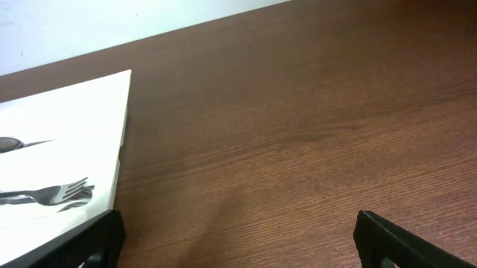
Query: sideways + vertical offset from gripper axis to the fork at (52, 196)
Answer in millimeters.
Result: Left 218 mm; down 114 mm
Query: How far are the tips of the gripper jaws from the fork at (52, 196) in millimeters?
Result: Around 289 mm
